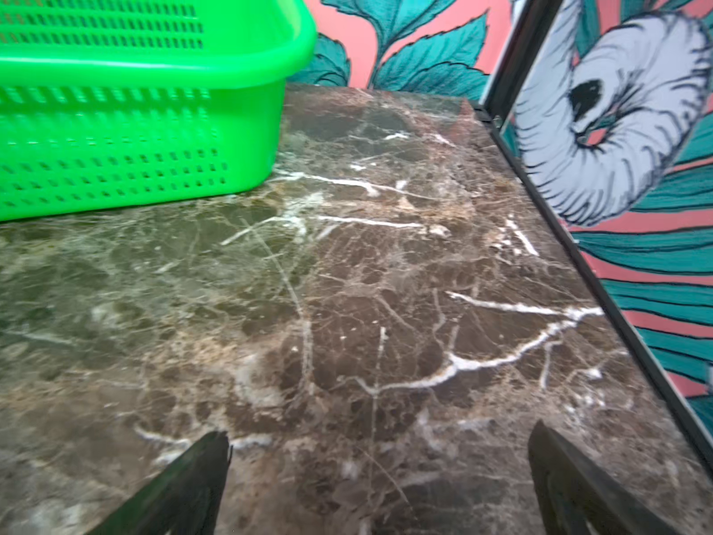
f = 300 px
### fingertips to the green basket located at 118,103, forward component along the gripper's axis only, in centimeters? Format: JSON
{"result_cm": 9.4}

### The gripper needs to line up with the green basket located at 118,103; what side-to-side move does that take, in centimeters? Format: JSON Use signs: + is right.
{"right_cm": -12.0}

